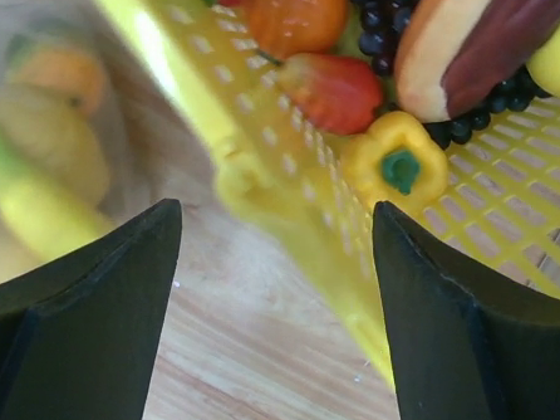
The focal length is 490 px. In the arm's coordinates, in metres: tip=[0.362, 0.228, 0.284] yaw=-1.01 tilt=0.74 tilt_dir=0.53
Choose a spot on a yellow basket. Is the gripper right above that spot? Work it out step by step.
Yellow basket: at (555, 176)
Spot straight below the gripper: (276, 190)
Offset right in the image: about 0.170 m
Offset up in the image: about -0.016 m, after correcting for the viewing angle (in raw pixels, the point is above the landing spot)
Image right, in the arm's axes = (cos(yaw), sin(yaw)) = (cos(-1.01), sin(-1.01)) = (0.532, -0.847)
Image up, in the arm's axes = (-sin(yaw), cos(yaw)) = (0.847, 0.532)
Move = offset right * image right + offset up * image up = 0.170 * (0.532, -0.847) + (-0.016) * (0.847, 0.532) = (0.077, -0.153) m
Goal = tip + move = (0.362, 0.228) + (0.077, -0.153) = (0.439, 0.075) m
Length of the move = sqrt(0.077^2 + (-0.153)^2) = 0.171 m
Lined up (within 0.02 m)? 0.171 >= 0.02, so no
